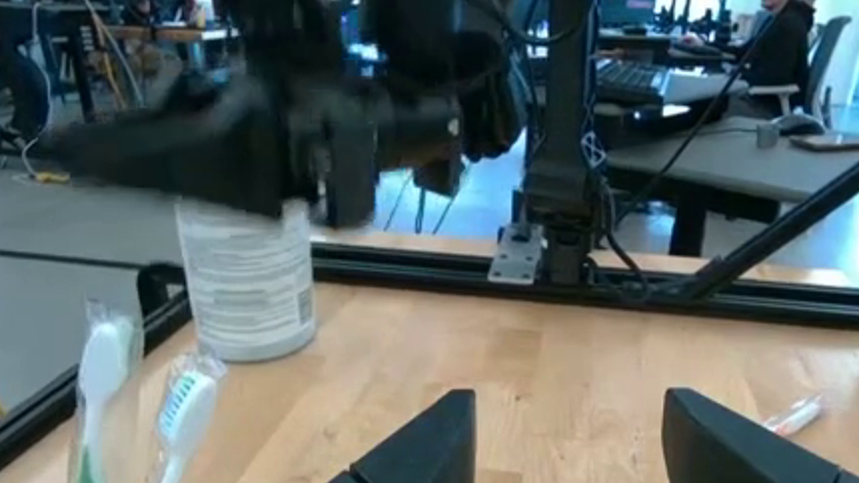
Operator: Exercise: find the lateral displacement from the fingertips to the toothbrush at pixel (192, 394). (in cm)
Robot: 12.4 centimeters left.
Operator: What's the camera's distance to the toothbrush at pixel (192, 394) in cm?
Robot: 23.2 centimeters.
